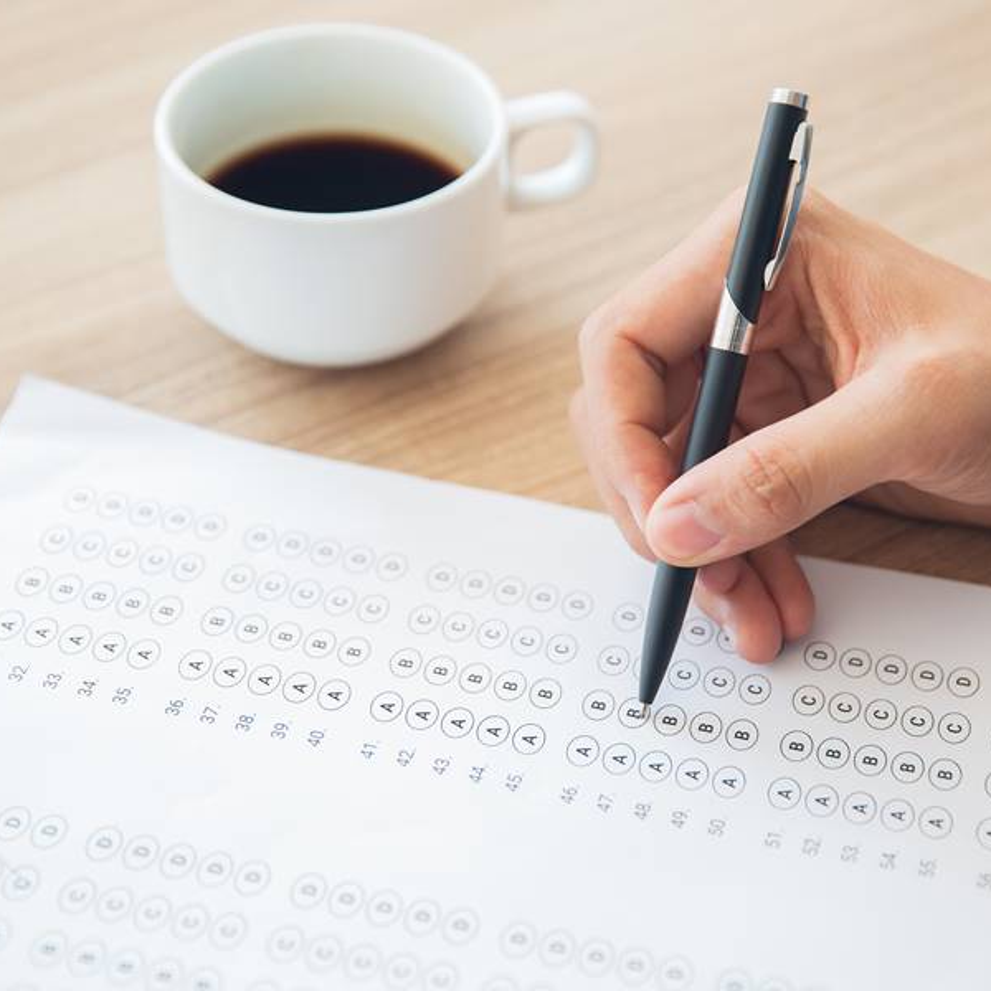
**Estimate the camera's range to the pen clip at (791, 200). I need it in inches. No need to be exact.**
It's about 19 in away.

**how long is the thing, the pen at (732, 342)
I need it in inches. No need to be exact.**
It measures roughly 5 in.

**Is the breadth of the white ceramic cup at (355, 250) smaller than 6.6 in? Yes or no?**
Yes

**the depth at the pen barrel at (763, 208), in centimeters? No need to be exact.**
The camera is 47 cm from the pen barrel at (763, 208).

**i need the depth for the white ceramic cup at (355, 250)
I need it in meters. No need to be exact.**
Roughly 0.51 m from the viewpoint.

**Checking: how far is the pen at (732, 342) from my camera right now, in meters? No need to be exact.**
I'd estimate 0.48 m.

